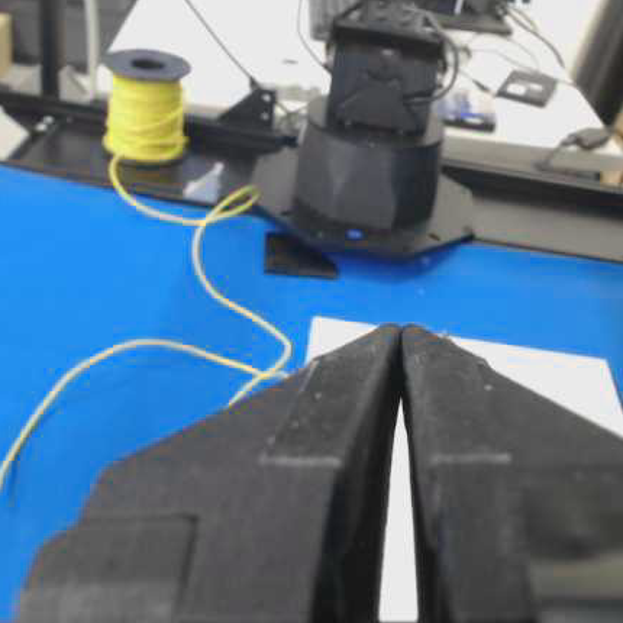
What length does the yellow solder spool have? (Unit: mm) 104
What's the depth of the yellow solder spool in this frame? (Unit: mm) 816
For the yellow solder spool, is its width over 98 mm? no
